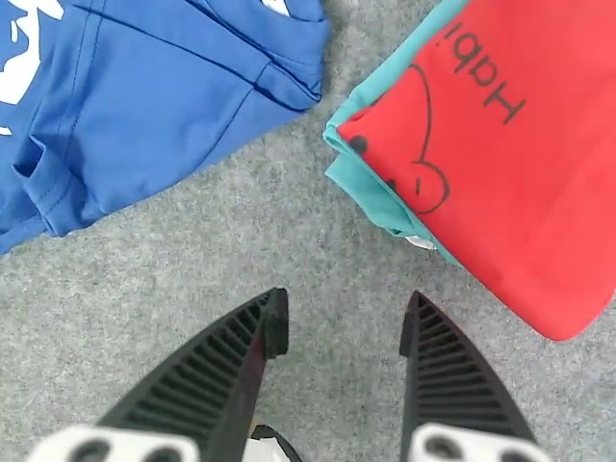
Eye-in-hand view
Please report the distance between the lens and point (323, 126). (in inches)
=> Approximately 9.8in.
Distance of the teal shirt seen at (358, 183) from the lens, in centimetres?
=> Approximately 22.0cm.
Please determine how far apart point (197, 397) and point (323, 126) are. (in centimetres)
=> Approximately 18.9cm.
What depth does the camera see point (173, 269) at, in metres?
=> Approximately 0.252m.
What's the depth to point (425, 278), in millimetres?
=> Approximately 265mm.
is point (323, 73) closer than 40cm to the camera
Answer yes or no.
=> Yes.
